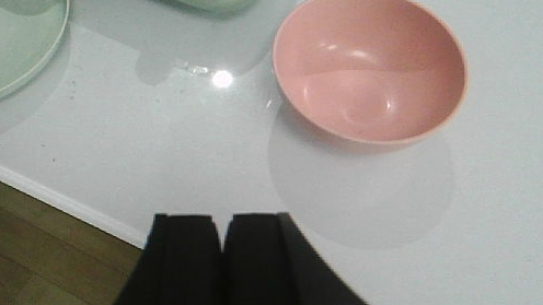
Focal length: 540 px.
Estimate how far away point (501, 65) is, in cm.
44.8
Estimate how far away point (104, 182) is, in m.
0.395
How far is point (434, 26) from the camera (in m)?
0.410
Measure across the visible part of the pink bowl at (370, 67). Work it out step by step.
Actual size ≈ 13.2 cm
Opposite edges: (274, 67), (465, 67)
Size in the image = 465 - 274 = 191 px
